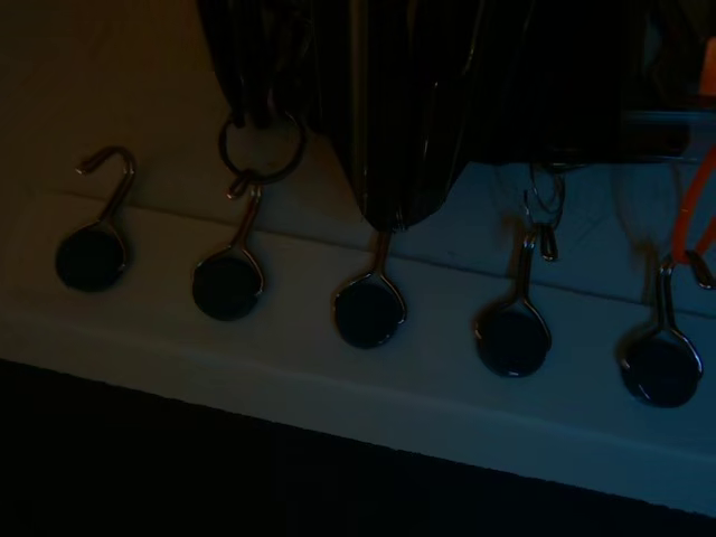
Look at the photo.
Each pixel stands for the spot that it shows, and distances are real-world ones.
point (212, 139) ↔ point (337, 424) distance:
3.9 inches
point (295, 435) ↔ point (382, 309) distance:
1.8 inches
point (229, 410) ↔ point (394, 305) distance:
2.3 inches
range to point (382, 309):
5.1 inches
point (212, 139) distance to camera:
5.7 inches
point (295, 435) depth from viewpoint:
5.1 inches
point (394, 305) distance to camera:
5.1 inches
